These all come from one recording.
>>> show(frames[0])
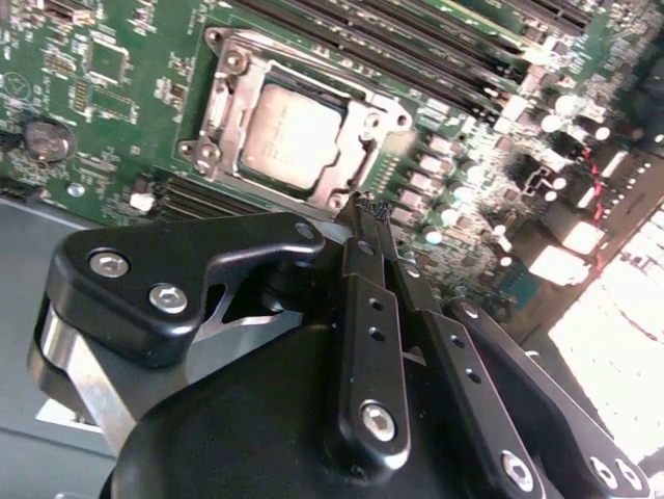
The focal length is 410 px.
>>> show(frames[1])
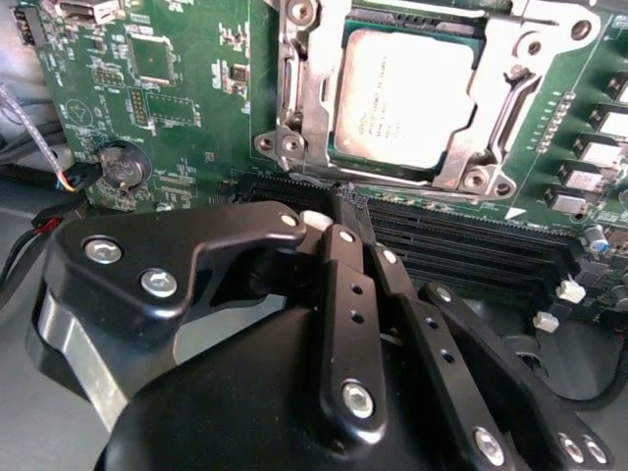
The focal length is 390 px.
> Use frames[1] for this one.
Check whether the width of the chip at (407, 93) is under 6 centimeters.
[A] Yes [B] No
A
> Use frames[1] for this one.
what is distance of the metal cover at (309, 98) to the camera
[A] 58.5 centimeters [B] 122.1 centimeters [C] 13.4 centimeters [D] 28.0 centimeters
C
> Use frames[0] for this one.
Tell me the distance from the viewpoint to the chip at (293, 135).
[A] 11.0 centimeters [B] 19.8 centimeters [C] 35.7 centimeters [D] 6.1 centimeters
B
